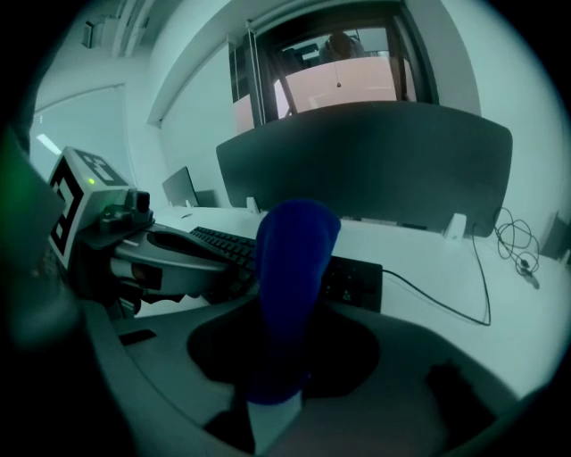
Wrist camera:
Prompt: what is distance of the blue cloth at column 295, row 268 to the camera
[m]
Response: The blue cloth at column 295, row 268 sits about 0.075 m away.

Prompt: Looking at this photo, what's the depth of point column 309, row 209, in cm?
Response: It's 8.6 cm away.

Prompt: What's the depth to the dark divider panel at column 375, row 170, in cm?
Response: The camera is 21.8 cm from the dark divider panel at column 375, row 170.

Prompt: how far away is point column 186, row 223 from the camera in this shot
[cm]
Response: It's roughly 51.4 cm from the lens.

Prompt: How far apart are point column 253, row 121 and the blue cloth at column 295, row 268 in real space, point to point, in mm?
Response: Somewhere around 789 mm.

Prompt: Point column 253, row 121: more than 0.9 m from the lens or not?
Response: no

